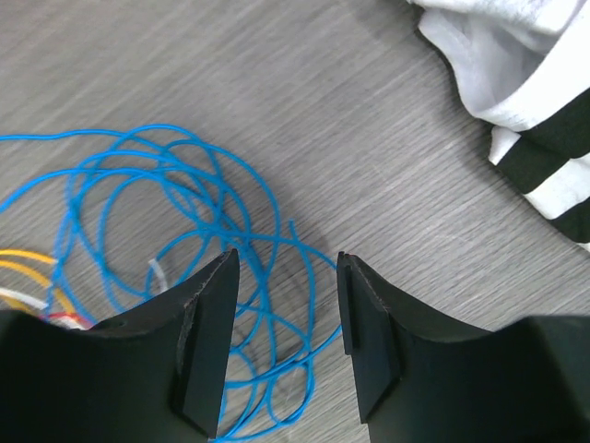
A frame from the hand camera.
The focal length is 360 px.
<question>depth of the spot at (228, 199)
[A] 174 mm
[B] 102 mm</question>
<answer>[A] 174 mm</answer>
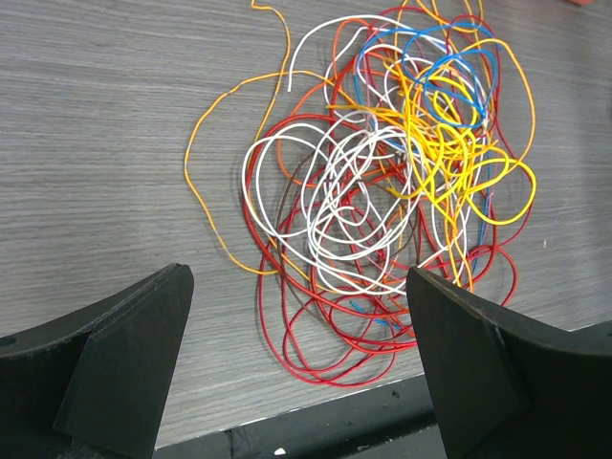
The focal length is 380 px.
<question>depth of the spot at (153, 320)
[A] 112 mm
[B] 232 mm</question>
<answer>[A] 112 mm</answer>
